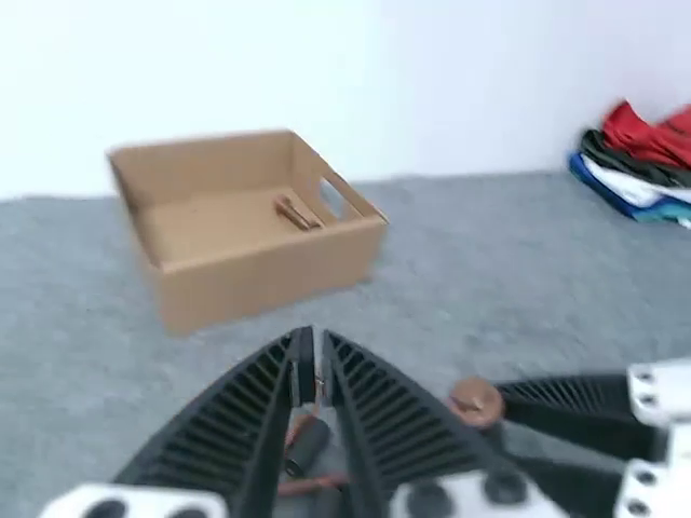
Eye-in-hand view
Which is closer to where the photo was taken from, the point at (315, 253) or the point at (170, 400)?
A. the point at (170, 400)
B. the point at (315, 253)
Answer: A.
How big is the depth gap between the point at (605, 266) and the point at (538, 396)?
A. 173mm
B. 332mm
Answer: B.
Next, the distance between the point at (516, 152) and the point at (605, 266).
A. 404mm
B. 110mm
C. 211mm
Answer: C.
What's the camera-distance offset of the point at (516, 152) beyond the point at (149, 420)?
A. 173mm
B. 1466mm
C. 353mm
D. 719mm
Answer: C.
